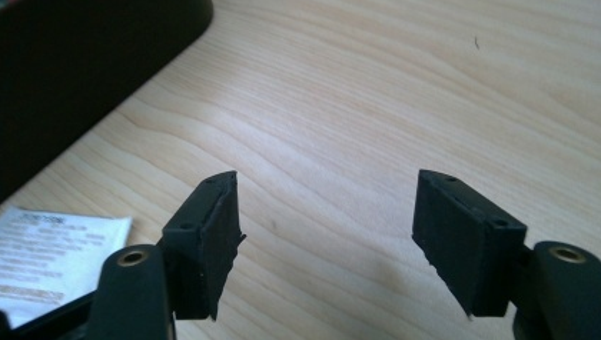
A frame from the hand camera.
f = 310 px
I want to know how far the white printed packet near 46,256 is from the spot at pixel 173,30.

About 5.3 inches.

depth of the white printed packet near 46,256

About 5.0 inches.

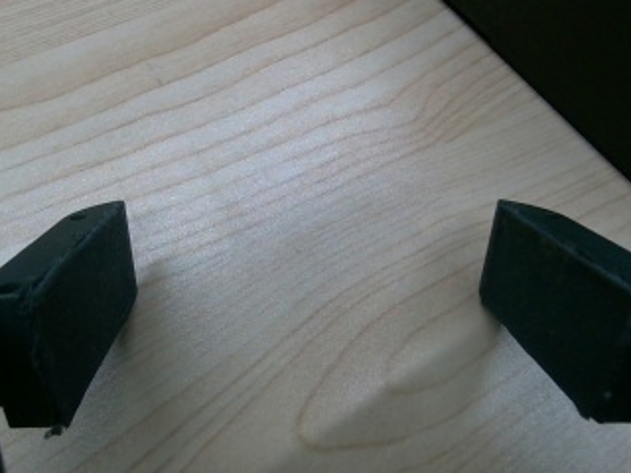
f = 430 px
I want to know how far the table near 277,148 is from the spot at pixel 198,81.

About 1.3 inches.

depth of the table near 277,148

About 4.6 inches.

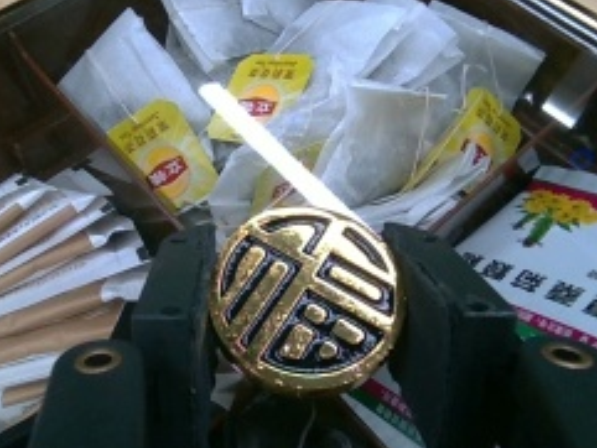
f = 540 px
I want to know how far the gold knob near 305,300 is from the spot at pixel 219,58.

About 4.2 inches.

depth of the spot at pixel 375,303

About 3.4 inches.

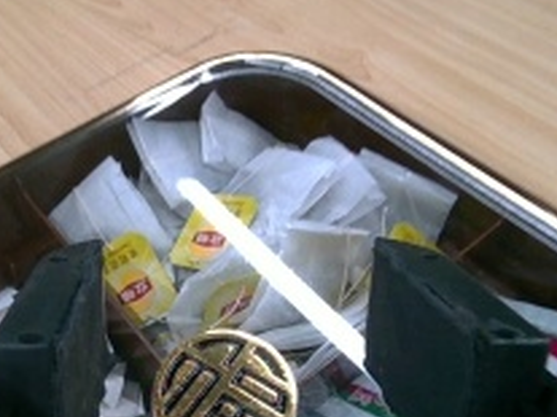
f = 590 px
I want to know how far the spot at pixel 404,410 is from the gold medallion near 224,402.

About 2.0 inches.

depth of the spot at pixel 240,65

About 9.9 inches.

